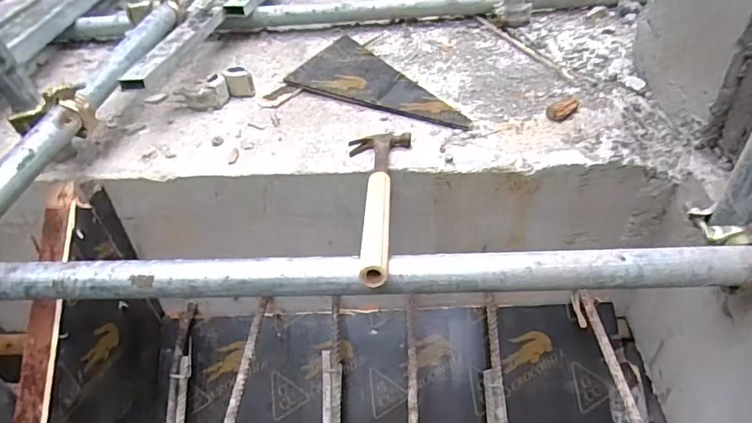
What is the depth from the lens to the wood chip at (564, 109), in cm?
88.7
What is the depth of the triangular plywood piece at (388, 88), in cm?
100.7
